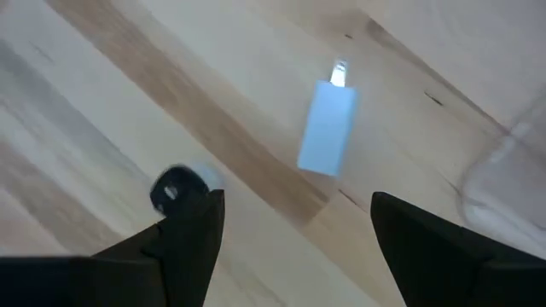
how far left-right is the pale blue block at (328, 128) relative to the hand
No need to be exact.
2 cm to the right
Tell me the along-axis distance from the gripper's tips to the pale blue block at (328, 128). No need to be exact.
around 5 cm
